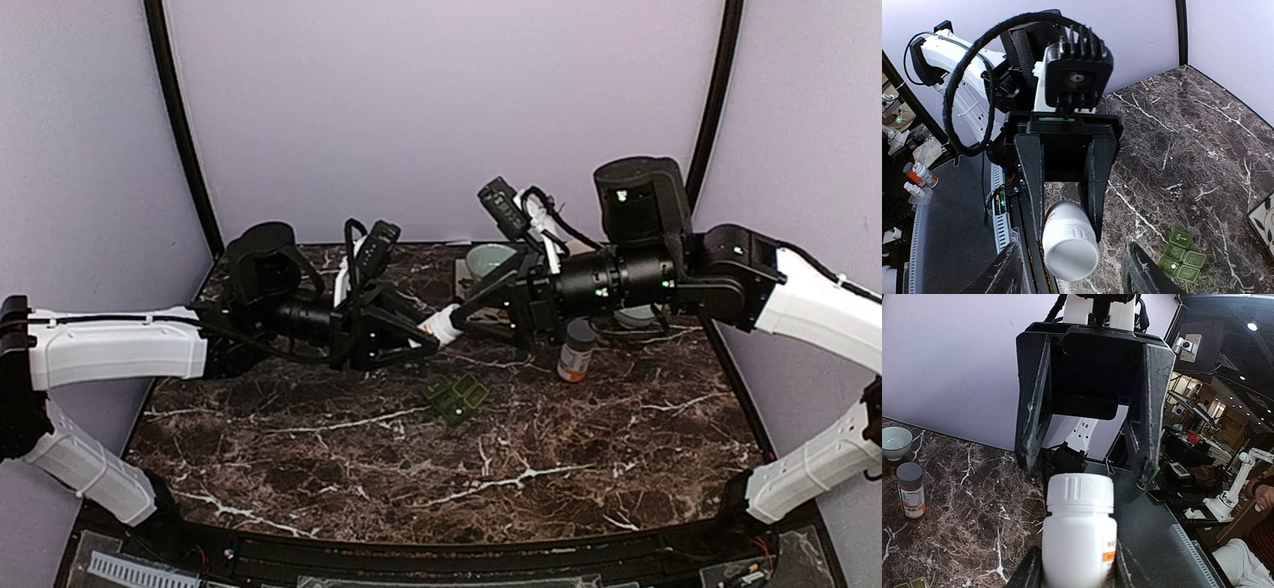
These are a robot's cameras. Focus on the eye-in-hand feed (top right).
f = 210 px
Tell me the distance from the camera to point [1220, 75]. Roughly 596 mm.
Say which is nearer to the lens: point [901, 244] or point [1001, 74]. Point [1001, 74].
Determine the distance from point [1215, 25] to the dark marble table at pixel [1176, 122]. Roughly 381 mm.
What's the distance from my viewpoint to the dark marble table at pixel [1176, 122]? Roughly 552 mm.
Measure how far point [1220, 75] and point [966, 229] are from each other. Roughly 973 mm.
Could you tell me how far apart point [1032, 181] and point [1001, 74] really are? Roughly 179 mm.
Does point [1032, 181] fall at a range of less than 60 mm from the camera? No.
Along the viewing direction, how far away is point [1215, 25]? Roughly 502 mm.
